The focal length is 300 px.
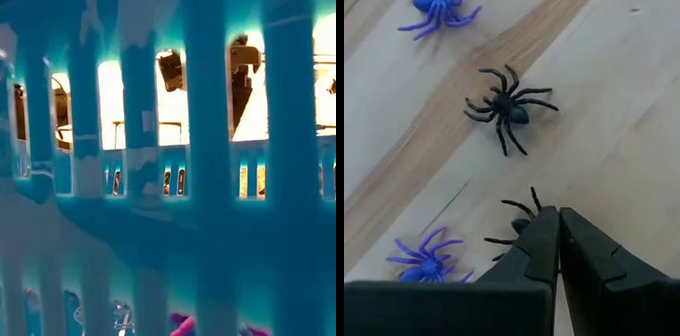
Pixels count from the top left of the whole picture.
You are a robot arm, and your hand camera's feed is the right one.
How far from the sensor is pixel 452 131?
4.63 inches

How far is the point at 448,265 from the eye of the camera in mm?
117

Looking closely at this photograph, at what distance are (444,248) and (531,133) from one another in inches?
2.18

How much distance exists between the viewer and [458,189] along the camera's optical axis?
11.7 cm

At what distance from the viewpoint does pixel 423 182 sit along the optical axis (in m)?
0.12

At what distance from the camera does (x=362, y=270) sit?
12.2cm

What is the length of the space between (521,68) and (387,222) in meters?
0.08

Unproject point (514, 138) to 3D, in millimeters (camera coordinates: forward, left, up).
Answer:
(113, -1, 11)

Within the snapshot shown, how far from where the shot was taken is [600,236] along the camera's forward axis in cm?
7.8

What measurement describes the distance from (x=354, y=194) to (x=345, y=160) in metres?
0.01

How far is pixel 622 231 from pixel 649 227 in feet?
0.03

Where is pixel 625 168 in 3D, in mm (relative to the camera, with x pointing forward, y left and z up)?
(110, -42, 0)

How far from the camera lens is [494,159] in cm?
11.6

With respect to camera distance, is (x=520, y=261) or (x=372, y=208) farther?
(x=372, y=208)

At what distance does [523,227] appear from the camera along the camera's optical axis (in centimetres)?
11.3

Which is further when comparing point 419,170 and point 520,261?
point 419,170
